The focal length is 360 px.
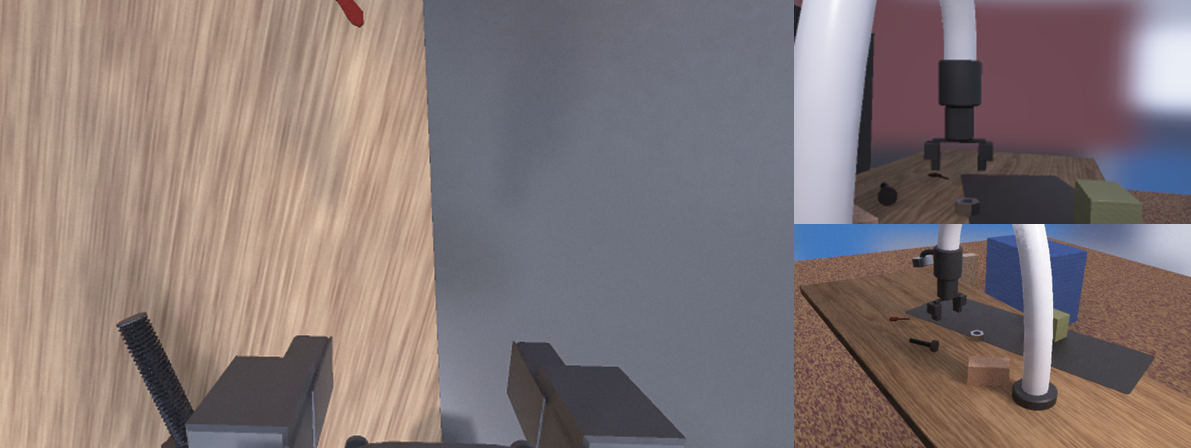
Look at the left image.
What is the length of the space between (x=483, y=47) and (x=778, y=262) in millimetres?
173

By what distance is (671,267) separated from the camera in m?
0.169

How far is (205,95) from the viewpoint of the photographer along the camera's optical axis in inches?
6.01

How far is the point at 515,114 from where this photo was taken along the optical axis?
0.155 m

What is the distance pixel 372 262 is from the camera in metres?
0.168

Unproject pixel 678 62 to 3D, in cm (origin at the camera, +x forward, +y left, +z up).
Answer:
(15.2, -12.0, 6.8)

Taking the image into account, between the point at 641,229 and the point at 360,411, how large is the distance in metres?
0.162

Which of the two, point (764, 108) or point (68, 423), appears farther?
point (68, 423)

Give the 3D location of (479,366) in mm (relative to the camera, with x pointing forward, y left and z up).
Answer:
(177, -41, -70)

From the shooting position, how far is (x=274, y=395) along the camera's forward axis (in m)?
0.090

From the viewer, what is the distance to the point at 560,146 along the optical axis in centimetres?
15.8

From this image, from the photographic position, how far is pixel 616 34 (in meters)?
0.149

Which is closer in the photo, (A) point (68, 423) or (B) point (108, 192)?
(B) point (108, 192)

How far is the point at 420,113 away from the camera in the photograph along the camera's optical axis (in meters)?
0.155

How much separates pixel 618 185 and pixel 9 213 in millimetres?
275

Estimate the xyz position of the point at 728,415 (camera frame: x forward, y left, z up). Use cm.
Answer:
(18.5, -17.2, -9.9)

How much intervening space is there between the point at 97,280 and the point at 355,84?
0.493 feet

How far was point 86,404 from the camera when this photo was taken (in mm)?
180

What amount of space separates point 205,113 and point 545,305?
17.8 centimetres
